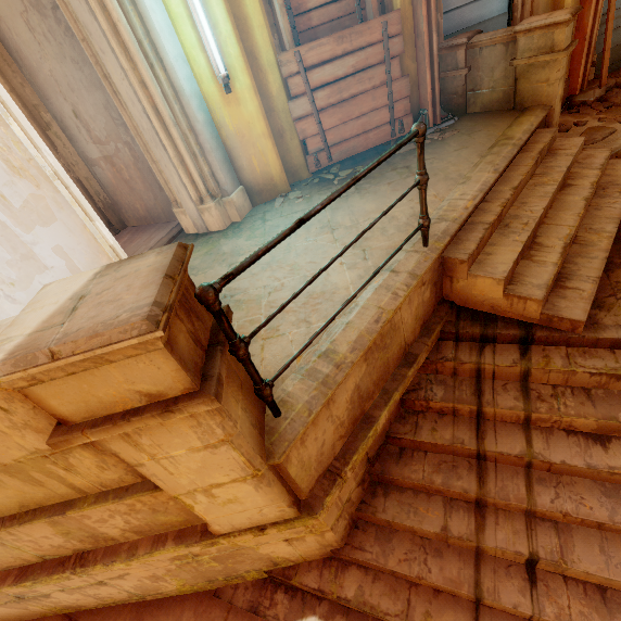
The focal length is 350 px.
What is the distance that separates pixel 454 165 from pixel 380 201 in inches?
41.1

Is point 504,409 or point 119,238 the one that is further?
point 119,238

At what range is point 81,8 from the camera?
128 inches

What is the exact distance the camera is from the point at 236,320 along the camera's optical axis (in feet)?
10.00

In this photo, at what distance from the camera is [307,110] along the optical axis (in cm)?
465

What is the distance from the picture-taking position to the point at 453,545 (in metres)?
2.85

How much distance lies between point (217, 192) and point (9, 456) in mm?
3513

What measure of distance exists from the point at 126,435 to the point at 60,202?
73.7 inches

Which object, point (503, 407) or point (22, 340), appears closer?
point (22, 340)

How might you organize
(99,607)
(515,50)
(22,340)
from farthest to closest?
(515,50)
(99,607)
(22,340)

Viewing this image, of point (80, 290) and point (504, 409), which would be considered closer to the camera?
point (80, 290)

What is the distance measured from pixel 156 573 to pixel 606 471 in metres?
3.66

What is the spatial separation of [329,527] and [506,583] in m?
1.36

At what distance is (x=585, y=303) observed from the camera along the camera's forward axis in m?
2.78

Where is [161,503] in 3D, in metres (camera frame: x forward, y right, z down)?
(2.23, -0.94, 1.22)

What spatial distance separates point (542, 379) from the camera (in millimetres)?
2863

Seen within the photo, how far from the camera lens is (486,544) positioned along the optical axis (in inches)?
104

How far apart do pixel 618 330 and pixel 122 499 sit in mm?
3680

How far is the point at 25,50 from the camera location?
4.16 meters

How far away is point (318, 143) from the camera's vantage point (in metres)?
4.93

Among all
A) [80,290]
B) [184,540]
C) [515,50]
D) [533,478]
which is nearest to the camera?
[80,290]

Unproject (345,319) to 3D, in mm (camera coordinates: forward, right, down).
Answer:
(2612, 268, 68)

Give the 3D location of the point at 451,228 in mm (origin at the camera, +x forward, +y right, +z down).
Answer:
(3113, 1273, -742)
